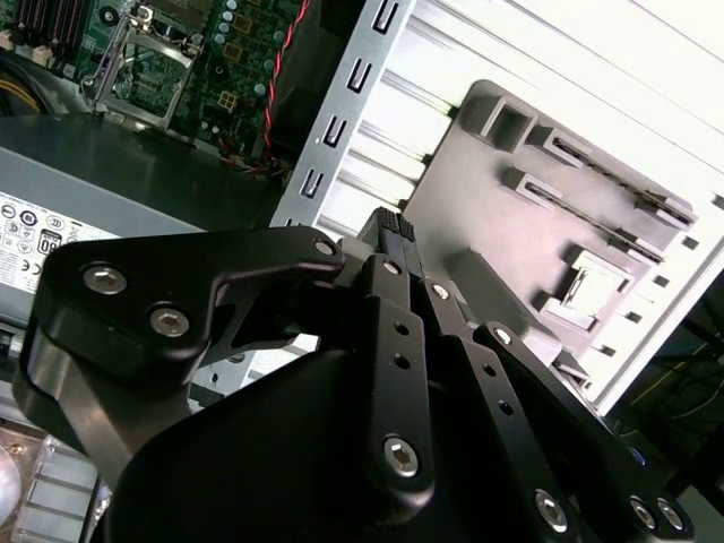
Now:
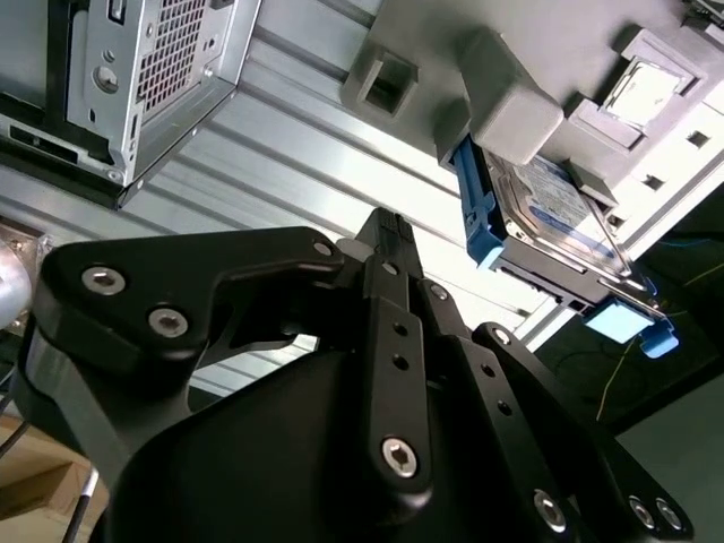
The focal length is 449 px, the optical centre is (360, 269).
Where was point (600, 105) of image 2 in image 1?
[561, 301]
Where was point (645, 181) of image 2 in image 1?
[601, 349]
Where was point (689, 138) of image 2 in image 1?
[627, 316]
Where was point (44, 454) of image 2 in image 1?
out of view
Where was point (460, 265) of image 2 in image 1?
hidden
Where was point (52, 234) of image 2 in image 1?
hidden
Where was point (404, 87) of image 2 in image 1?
hidden
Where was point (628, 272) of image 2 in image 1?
hidden
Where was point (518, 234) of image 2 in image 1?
hidden
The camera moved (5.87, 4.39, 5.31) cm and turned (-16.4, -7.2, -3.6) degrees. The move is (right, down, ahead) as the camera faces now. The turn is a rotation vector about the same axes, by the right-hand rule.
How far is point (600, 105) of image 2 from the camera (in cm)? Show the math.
Same point in image 1: (561, 301)
Lens distortion: small
Without the rotation = (561, 301) rotated by (16.4, 7.2, 3.6) degrees = (639, 184)
Shift in y = 184 - 105 = 79 px
Pixels from centre = 184 - 269 = -85 px
Depth = (focal length * move down - pixels from centre * move ahead) / shift = (449 * 4.39 - (-85) * 5.31) / 79 = (1971.11 - (-451.35)) / 79 = 2422.46 / 79 = 30.7 cm
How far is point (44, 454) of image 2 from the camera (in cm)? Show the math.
Same point in image 1: out of view, so can't triangulate
Estimated depth ~ 90.7 cm
